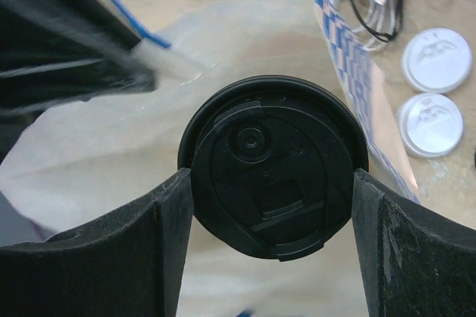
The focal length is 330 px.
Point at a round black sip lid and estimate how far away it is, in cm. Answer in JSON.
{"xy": [273, 150], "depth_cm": 13.8}
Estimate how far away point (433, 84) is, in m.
0.449
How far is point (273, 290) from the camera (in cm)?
48.1
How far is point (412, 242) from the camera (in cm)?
7.9
